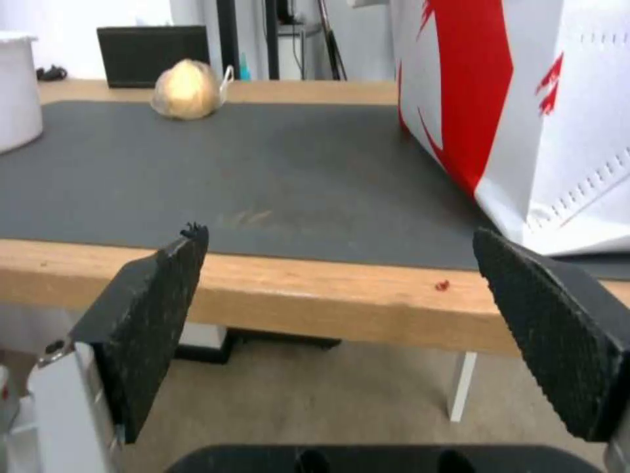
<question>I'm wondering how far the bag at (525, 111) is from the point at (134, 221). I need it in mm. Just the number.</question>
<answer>283</answer>
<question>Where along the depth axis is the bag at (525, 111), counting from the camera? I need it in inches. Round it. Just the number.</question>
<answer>7</answer>
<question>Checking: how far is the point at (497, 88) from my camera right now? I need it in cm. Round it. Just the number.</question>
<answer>20</answer>
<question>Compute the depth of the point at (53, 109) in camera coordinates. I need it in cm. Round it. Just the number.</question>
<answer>57</answer>
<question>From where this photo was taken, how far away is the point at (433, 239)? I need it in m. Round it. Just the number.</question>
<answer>0.23</answer>
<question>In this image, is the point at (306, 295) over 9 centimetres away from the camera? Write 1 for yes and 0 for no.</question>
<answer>1</answer>
